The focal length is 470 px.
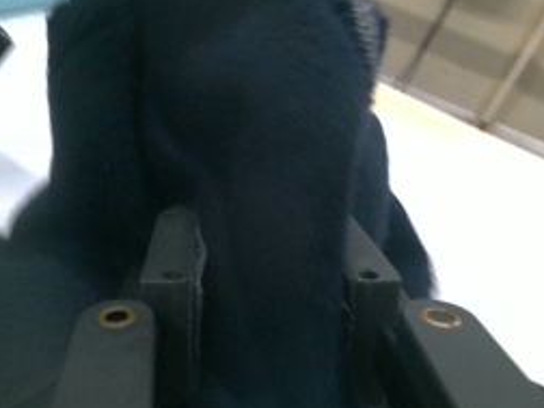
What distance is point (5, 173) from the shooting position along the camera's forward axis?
246mm

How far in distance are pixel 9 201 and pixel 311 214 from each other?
20.5 cm

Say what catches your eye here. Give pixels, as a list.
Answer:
- garment (240,93)

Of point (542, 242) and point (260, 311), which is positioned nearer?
point (260, 311)

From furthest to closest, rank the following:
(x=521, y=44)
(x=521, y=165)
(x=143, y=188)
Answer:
(x=521, y=44) → (x=521, y=165) → (x=143, y=188)

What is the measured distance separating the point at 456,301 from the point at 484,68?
130.6 centimetres

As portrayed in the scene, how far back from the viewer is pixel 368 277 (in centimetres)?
8.3

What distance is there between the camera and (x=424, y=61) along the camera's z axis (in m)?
1.451

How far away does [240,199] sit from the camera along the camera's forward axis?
0.302ft

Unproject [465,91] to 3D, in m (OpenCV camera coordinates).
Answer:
(0.552, -0.325, 1.443)

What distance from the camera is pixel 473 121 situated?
1476mm

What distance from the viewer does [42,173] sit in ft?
0.831

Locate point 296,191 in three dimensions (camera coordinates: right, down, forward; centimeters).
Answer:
(0.4, -0.2, 8.8)

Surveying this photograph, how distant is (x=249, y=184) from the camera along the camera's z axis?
0.091m

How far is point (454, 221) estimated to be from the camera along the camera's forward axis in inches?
12.20

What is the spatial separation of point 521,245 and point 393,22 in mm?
1273

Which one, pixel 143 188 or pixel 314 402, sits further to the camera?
pixel 143 188

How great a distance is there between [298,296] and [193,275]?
20 mm
